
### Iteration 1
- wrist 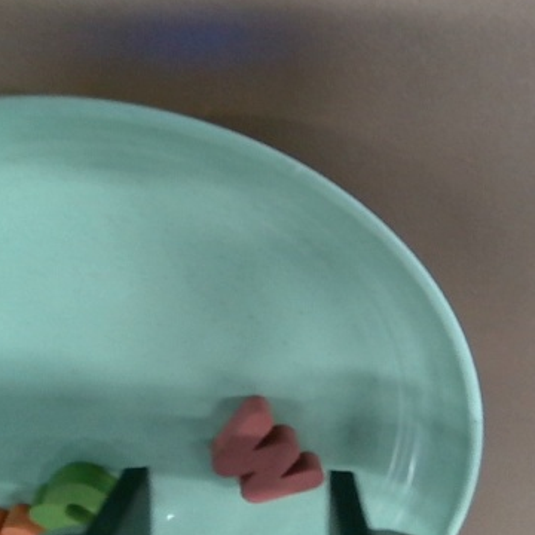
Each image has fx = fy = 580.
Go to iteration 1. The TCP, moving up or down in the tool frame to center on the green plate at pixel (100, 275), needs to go 6.6 centimeters up.

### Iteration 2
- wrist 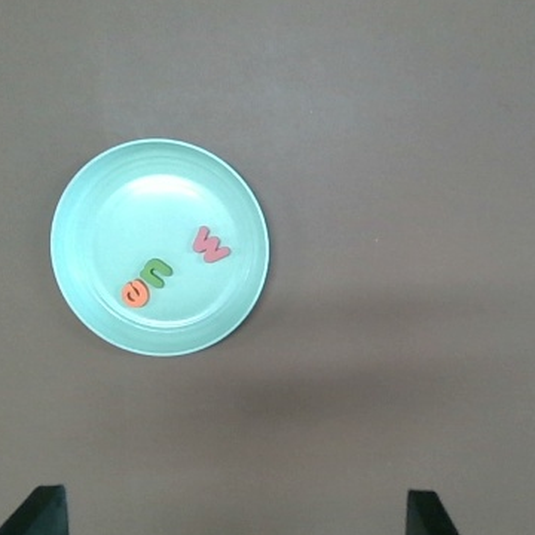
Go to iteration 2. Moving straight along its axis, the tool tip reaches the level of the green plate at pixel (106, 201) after 38.8 centimeters.
